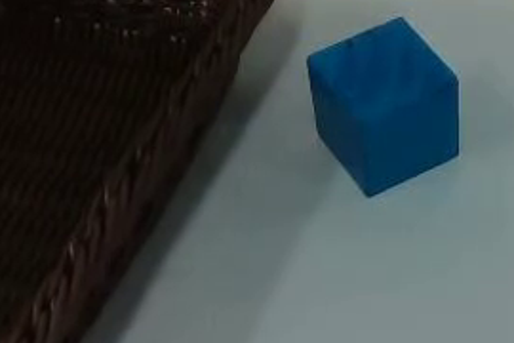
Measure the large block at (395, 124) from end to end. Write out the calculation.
Real size ≈ 6.7 cm
Edges: (355, 35), (418, 174)
Apparent size = sqrt((418 - 355)^2 + (174 - 35)^2) = 153 px
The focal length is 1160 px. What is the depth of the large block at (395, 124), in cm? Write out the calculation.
Distance from the camera = focal length * real size / apparent size = 1160 * 6.7 / 153 = 50.8 cm
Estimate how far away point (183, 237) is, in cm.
50.2
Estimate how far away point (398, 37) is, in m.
0.505
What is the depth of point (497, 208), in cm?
50.5
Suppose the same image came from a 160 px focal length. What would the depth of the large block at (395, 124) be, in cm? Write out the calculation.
Distance from the camera = focal length * real size / apparent size = 160 * 6.7 / 153 = 7.0 cm
